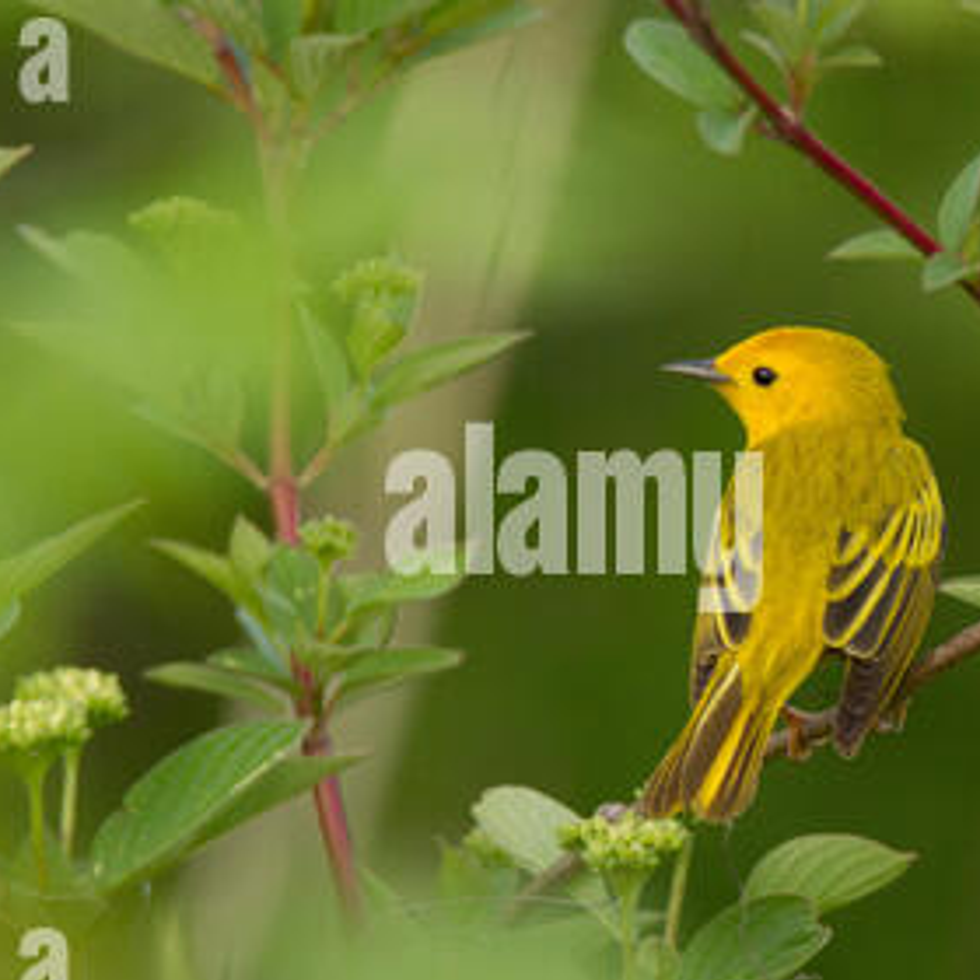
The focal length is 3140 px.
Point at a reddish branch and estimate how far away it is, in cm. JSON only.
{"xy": [281, 446], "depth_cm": 67.4}
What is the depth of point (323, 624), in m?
0.670
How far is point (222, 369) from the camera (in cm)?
67.1
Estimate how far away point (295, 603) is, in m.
0.667
